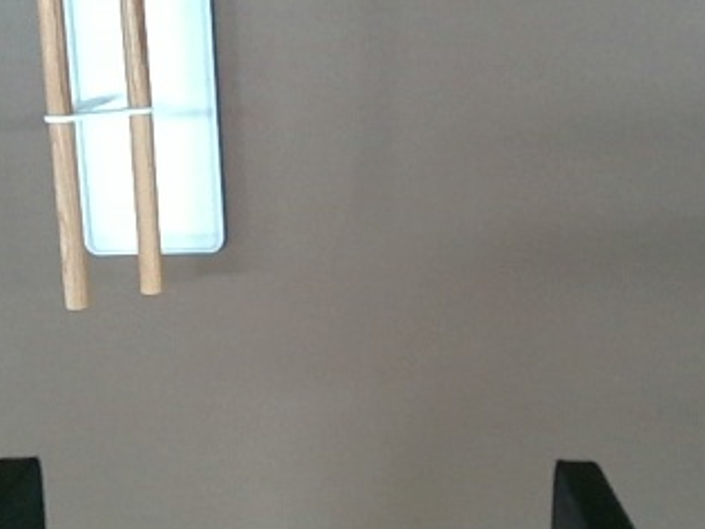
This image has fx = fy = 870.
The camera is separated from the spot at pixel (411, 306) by 67 centimetres.
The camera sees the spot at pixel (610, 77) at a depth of 62 centimetres.
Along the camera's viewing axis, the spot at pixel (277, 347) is 68 centimetres out.
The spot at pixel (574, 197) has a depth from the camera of 65 centimetres.
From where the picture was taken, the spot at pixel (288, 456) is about 71 centimetres away.
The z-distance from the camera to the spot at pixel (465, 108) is 63 centimetres.
